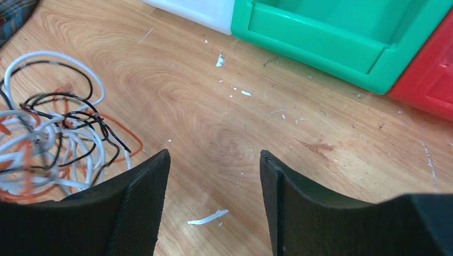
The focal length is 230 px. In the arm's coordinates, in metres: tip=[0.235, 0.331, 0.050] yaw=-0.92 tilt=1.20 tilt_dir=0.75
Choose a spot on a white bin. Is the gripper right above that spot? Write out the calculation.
White bin: pixel (210, 13)
Where the gripper would land: (228, 166)
Offset right in the image ≈ -0.006 m
Offset up in the image ≈ 0.119 m
Image right, in the arm's axes = (cos(yaw), sin(yaw)) = (cos(-0.92), sin(-0.92)) = (0.606, -0.796)
Image up, in the arm's axes = (-sin(yaw), cos(yaw)) = (0.796, 0.606)
Move = offset right × image right + offset up × image up = -0.006 × (0.606, -0.796) + 0.119 × (0.796, 0.606) = (0.091, 0.077) m
New position = tip + move = (0.235, 0.331) + (0.091, 0.077) = (0.326, 0.408) m
Length of the move = √(0.091² + 0.077²) = 0.119 m
Lined up (within 0.02 m)? 0.119 ≥ 0.02, so no
